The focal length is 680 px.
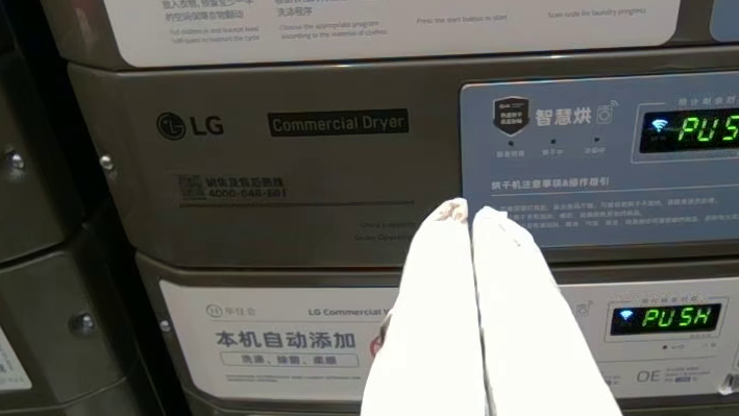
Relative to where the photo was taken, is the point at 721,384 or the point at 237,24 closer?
the point at 237,24

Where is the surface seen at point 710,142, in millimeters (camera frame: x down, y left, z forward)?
(-36, -186, 366)

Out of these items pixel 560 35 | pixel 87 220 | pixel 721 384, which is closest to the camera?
pixel 560 35

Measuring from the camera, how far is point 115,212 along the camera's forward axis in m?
0.52

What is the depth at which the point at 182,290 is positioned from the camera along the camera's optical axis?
18.10 inches

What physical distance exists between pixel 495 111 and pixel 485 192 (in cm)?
5.0

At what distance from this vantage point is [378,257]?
42.3 centimetres

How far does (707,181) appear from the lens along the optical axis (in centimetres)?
37.8

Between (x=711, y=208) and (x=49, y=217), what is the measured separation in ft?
1.39

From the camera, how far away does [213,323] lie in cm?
47.1

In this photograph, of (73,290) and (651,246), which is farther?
(73,290)

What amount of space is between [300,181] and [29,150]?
0.19m

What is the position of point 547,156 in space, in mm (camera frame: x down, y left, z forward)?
(-28, -99, 377)

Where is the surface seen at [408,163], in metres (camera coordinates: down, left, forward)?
(-0.025, -0.022, 0.387)

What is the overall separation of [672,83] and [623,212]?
0.08 meters

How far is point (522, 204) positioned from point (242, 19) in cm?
18.1

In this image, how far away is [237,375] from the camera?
1.623 ft

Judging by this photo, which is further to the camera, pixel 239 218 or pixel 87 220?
pixel 87 220

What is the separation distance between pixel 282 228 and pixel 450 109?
126 millimetres

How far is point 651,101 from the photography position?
35.6 cm

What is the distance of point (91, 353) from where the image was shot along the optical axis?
0.53 meters

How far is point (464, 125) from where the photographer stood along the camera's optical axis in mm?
371

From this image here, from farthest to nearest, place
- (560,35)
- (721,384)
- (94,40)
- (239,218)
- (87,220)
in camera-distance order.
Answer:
(87,220)
(721,384)
(239,218)
(94,40)
(560,35)
